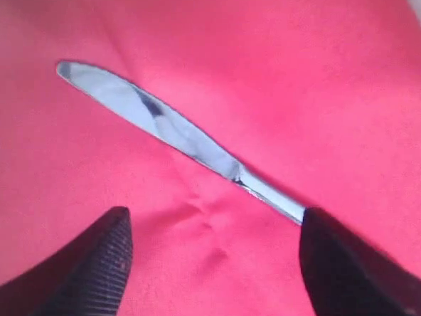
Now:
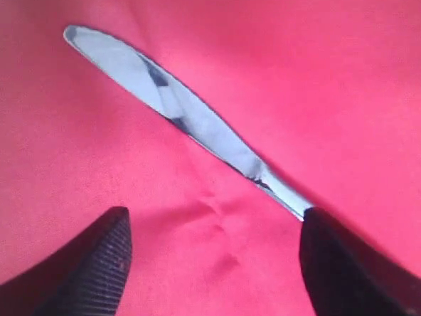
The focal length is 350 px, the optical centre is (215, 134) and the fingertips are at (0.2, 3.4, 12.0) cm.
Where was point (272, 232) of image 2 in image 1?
[255, 225]
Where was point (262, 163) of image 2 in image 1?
[240, 164]
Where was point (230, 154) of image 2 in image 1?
[210, 159]
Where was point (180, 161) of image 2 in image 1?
[166, 169]
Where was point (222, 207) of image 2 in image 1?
[208, 206]
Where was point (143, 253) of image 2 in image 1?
[139, 253]
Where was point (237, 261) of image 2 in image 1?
[225, 254]
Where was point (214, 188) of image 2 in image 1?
[199, 191]
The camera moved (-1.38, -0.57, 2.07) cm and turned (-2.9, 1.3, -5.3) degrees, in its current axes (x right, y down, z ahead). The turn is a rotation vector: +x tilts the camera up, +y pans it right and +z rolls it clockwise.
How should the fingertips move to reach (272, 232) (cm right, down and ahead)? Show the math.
Match in image 1: (255, 225)
Lens distortion: small
Without the rotation = (255, 225) rotated by (2.9, -1.3, 5.3) degrees = (239, 209)
Parallax in x = 239 - 272 = -33 px
Pixels from centre = 239 - 215 = 24 px
Depth = (focal length × move right - pixels from centre × move ahead) / parallax = (350 × (-1.38) - 24 × 2.07) / (-33) = (-483 - 49.68) / (-33) = -532.68 / (-33) = 16.1 cm
Right of the camera = (x - centre x) × depth / focal length = (272 - 215) × 16.1 / 350 = 2.6 cm
Down from the camera = (y - centre y) × depth / focal length = (232 - 134) × 16.1 / 350 = 4.5 cm
Offset = (right, down, depth) - fingertips = (2.6, 4.5, 16.1) - (0.2, 3.4, 12.0) = (2.4, 1.1, 4.1) cm
Would the fingertips close on that exact spot? no
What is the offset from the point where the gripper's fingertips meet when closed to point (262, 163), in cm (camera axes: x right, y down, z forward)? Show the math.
Match in image 1: (240, 164)
Lens distortion: small
Without the rotation = (240, 164) rotated by (2.9, -1.3, 5.3) degrees = (230, 148)
Parallax in x = 230 - 262 = -32 px
Pixels from centre = 230 - 215 = 15 px
Depth = (focal length × move right - pixels from centre × move ahead) / parallax = (350 × (-1.38) - 15 × 2.07) / (-32) = (-483 - 31.05) / (-32) = -514.05 / (-32) = 16.1 cm
Right of the camera = (x - centre x) × depth / focal length = (262 - 215) × 16.1 / 350 = 2.2 cm
Down from the camera = (y - centre y) × depth / focal length = (163 - 134) × 16.1 / 350 = 1.3 cm
Offset = (right, down, depth) - fingertips = (2.2, 1.3, 16.1) - (0.2, 3.4, 12.0) = (2.0, -2.1, 4.1) cm
Would the fingertips close on that exact spot? no
